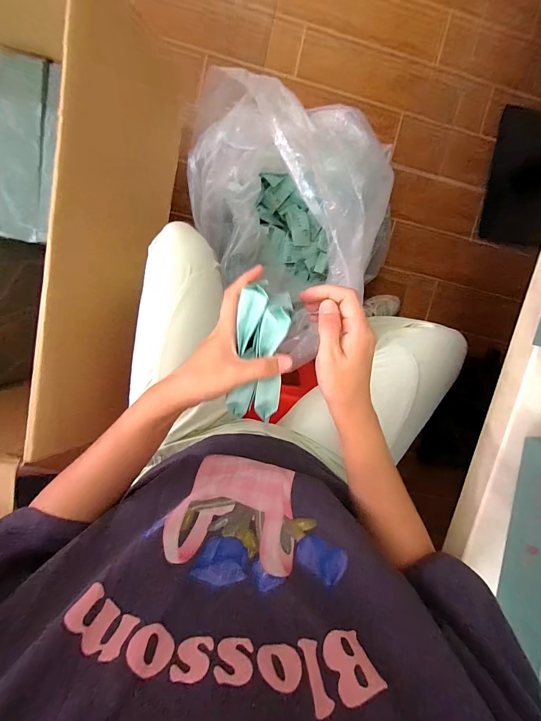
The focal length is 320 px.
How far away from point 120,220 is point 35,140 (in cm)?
32.6

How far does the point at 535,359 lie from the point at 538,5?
4.142ft

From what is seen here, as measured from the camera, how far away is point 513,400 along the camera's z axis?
0.335m

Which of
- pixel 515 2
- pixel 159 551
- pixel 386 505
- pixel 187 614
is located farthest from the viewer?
pixel 515 2

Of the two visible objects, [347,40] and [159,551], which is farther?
[347,40]

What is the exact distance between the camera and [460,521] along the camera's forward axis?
0.369m

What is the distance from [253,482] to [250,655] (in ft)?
0.501

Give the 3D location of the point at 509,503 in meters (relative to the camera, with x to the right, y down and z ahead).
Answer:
(0.263, 0.158, 0.352)

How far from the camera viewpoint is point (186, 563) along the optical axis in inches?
9.74

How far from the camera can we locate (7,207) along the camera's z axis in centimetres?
71.3

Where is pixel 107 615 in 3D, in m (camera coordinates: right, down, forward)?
(-0.105, 0.164, 0.205)

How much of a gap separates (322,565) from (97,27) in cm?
73.8

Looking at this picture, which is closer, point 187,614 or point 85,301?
point 187,614

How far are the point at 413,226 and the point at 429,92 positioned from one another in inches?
14.55

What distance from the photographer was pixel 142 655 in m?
0.182

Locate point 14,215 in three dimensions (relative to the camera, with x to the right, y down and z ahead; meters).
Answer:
(-0.560, -0.319, 0.700)

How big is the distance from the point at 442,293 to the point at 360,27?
2.761 ft

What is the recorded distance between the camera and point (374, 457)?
313mm

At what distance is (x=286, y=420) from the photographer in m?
0.560

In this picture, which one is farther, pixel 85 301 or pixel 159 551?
pixel 85 301

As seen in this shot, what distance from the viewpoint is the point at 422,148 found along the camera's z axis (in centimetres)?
97.5

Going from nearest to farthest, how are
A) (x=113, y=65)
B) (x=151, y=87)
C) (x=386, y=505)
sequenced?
(x=386, y=505) → (x=113, y=65) → (x=151, y=87)

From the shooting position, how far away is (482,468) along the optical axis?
1.163ft
